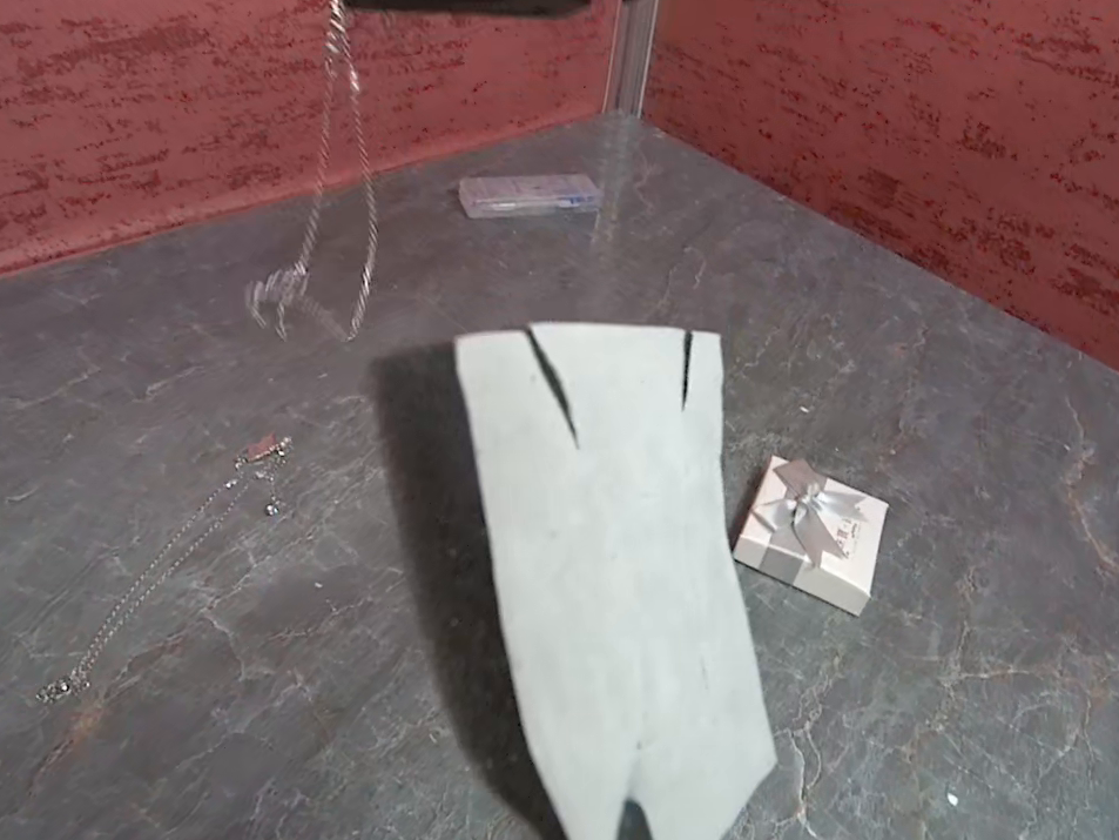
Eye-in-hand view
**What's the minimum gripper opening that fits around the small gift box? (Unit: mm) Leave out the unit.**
74

